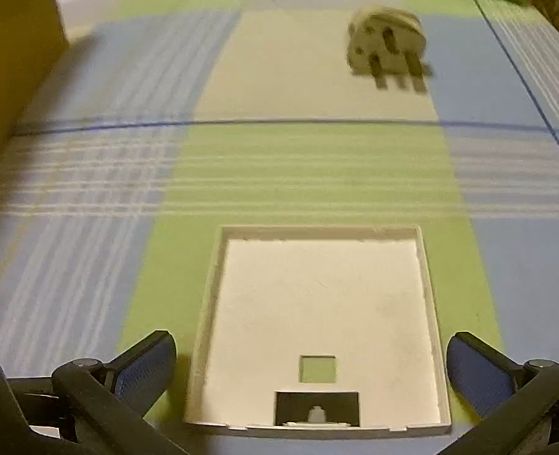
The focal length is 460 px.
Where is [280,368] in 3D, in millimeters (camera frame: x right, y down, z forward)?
(0, 50, 160)

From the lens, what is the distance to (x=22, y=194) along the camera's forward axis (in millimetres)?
236

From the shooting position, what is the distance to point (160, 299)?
0.184 m

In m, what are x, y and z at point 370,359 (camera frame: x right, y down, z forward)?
(0.032, 0.048, 0.160)

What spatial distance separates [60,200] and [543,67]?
348 millimetres

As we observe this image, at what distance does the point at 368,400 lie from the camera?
149mm

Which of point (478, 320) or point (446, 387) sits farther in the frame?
point (478, 320)

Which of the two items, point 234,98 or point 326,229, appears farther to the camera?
point 234,98

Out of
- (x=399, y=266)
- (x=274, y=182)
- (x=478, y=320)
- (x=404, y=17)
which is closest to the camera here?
(x=478, y=320)

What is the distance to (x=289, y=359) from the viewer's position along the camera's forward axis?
0.163 meters

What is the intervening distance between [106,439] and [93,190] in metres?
0.189

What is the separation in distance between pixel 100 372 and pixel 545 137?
0.870ft

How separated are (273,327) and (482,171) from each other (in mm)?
138

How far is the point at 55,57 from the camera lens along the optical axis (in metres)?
0.341

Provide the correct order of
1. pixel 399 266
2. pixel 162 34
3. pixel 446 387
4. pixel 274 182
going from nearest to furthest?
pixel 446 387, pixel 399 266, pixel 274 182, pixel 162 34

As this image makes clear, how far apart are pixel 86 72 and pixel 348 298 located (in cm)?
27.5

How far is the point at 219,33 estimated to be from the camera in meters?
0.351

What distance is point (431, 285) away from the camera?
173 mm

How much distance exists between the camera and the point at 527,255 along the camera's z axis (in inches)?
7.34

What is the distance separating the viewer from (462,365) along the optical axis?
120 mm

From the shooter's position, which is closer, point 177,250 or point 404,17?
point 177,250

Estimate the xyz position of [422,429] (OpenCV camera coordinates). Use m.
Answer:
(0.046, 0.067, 0.137)

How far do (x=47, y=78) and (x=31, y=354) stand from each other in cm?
24.9
